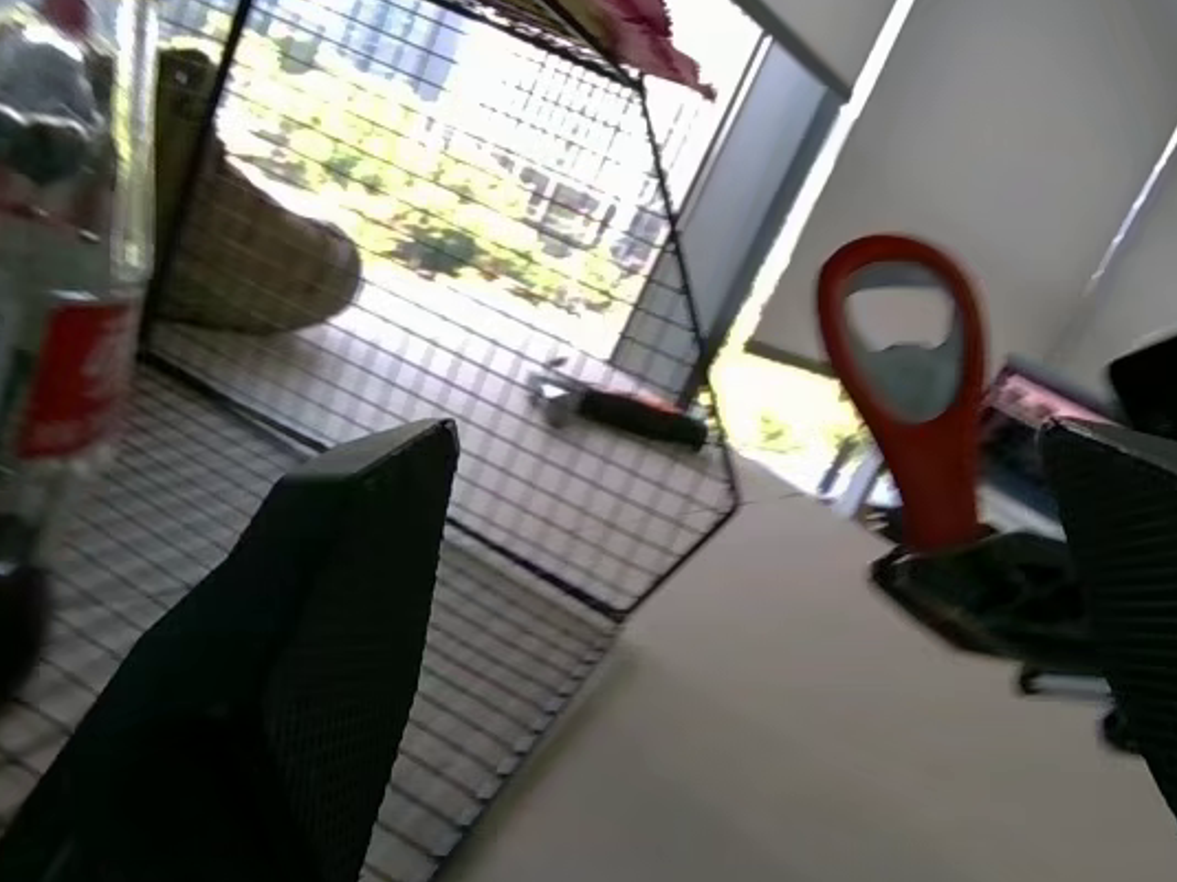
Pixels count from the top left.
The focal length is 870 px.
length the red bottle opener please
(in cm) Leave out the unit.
7.0
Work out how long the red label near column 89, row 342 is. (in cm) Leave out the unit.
3.1
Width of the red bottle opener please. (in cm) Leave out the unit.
2.9
